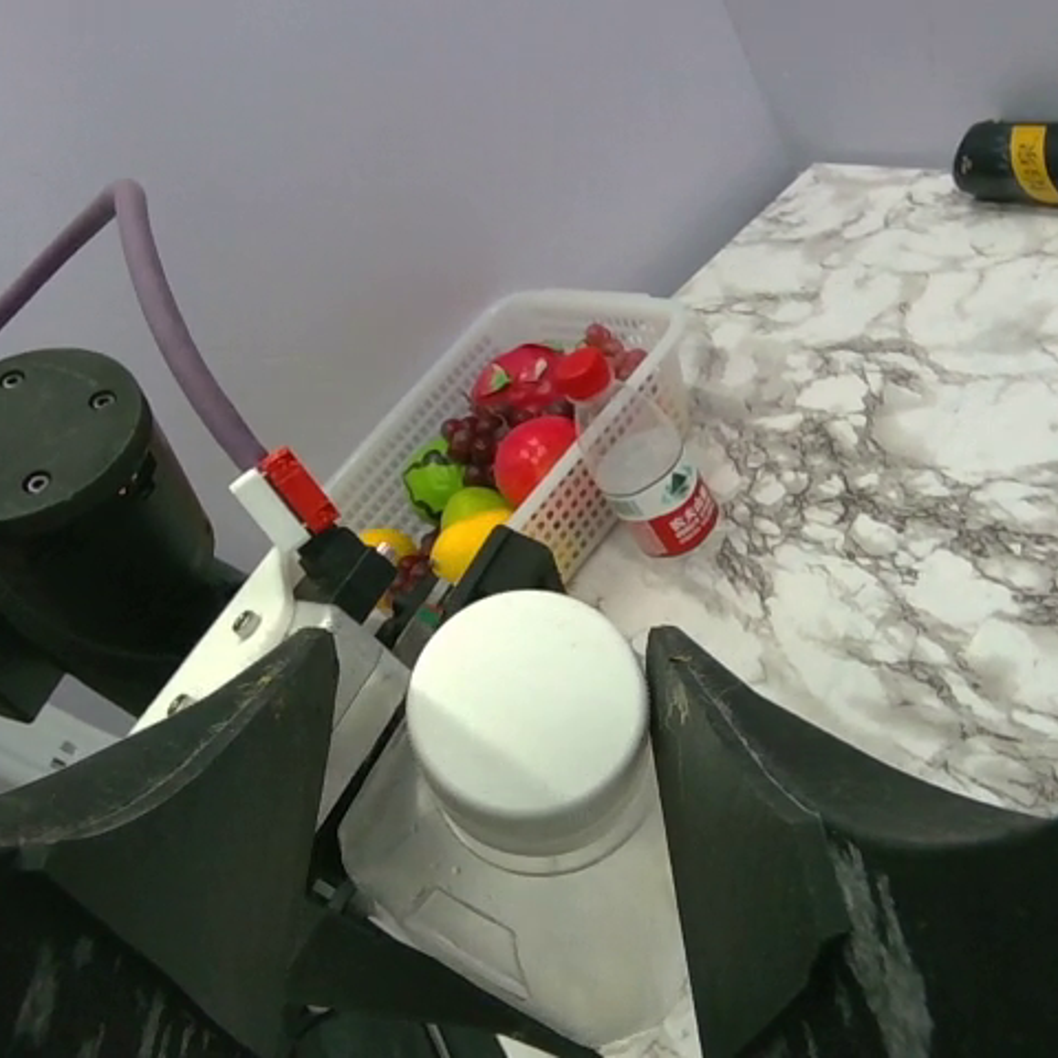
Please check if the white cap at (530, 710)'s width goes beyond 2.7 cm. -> yes
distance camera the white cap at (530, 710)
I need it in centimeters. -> around 13.5 cm
